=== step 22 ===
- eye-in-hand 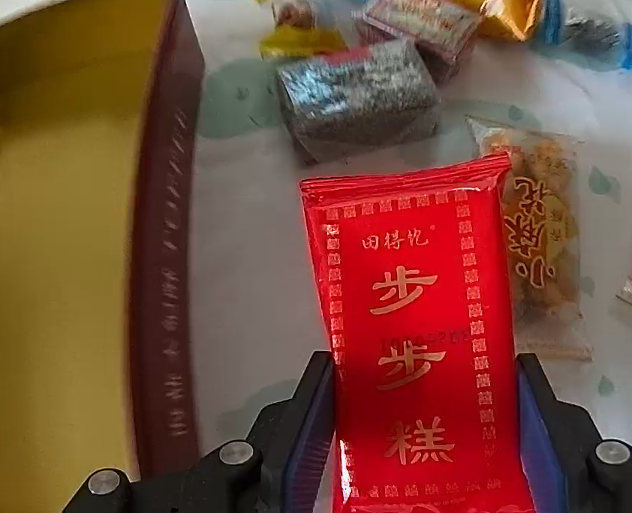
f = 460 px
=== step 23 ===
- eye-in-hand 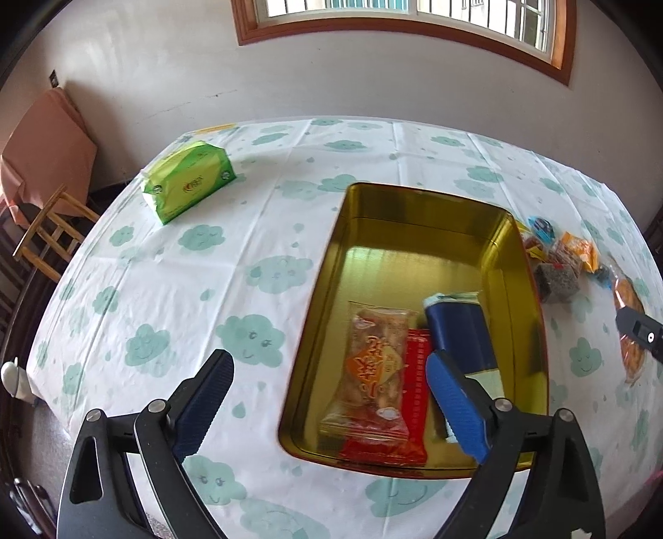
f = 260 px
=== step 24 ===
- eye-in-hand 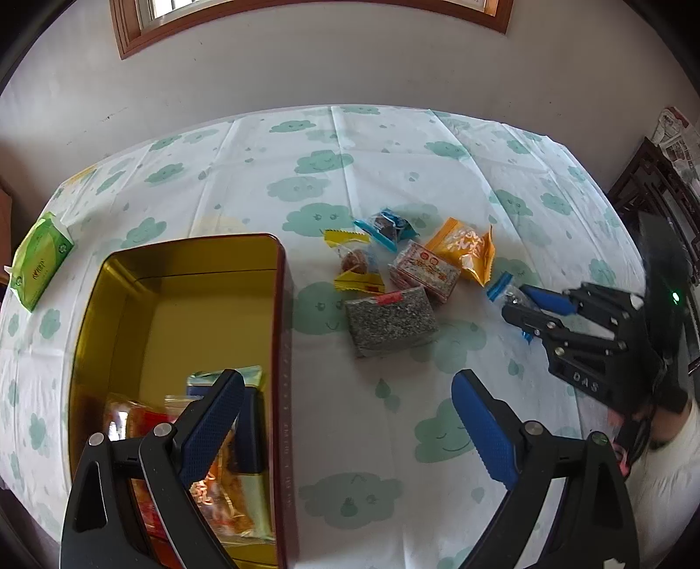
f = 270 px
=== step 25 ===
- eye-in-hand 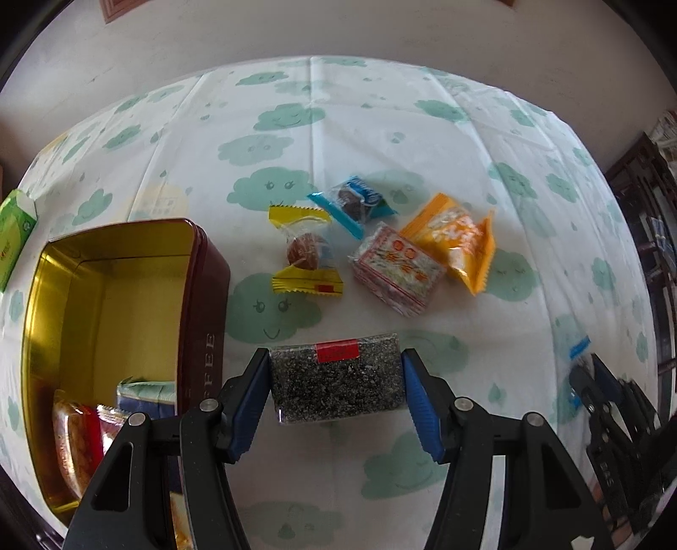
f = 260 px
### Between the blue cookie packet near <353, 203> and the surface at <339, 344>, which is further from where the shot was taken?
The blue cookie packet near <353, 203>

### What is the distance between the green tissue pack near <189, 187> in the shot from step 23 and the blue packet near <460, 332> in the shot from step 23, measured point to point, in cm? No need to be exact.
36 cm

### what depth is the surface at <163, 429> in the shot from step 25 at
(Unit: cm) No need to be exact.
6 cm

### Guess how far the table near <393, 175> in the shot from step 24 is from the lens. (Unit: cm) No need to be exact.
28 cm

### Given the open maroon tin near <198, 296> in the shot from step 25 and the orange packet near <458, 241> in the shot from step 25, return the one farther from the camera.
The orange packet

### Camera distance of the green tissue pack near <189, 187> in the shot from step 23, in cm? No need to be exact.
30 cm

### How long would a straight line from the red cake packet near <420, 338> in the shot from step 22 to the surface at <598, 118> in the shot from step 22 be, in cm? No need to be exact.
16 cm

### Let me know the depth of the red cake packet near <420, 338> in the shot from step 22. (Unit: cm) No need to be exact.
10 cm

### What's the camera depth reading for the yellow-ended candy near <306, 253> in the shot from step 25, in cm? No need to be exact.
14 cm

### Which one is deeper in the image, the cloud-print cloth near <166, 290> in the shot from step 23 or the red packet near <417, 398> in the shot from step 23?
The cloud-print cloth

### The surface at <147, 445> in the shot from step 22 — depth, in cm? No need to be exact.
11 cm

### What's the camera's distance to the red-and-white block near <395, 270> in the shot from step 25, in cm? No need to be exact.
14 cm

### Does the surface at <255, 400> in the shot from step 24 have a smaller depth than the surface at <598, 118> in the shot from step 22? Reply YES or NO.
YES

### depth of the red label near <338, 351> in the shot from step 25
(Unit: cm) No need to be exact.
11 cm

